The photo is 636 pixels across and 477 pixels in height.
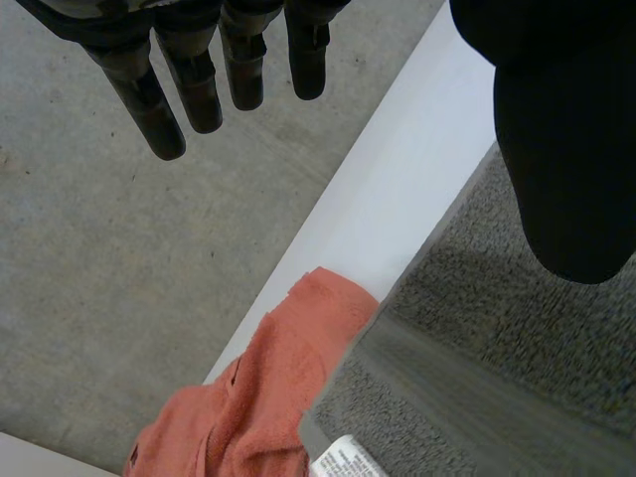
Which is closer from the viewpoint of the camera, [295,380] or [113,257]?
[295,380]

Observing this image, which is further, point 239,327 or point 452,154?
point 239,327

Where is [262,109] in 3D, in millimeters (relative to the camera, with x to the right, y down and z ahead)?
(-93, -218, 643)

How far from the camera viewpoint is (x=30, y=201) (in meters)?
0.54

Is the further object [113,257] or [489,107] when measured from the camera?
[113,257]

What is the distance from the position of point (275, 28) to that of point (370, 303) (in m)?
0.53

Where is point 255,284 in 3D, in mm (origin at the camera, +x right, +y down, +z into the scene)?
(-106, 72, 654)

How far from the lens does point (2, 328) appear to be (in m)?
0.54

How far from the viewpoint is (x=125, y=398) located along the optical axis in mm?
597

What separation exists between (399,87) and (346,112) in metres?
0.10

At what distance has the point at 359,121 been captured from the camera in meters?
0.70

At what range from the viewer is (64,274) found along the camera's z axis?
56.1 centimetres

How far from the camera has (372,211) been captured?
42.8cm

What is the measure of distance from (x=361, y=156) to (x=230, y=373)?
0.37m

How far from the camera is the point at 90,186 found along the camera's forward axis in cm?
56.6

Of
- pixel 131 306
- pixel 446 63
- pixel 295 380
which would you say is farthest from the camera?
pixel 131 306

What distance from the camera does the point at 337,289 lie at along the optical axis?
0.37 m

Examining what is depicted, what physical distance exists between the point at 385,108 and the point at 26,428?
731mm

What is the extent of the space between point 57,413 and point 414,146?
62.3 cm

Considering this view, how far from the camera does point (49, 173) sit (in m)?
0.55

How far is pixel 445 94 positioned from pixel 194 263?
0.44 m

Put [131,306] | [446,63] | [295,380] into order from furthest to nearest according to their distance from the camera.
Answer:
[131,306], [446,63], [295,380]

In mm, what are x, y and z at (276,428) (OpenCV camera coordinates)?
(-30, 133, 275)
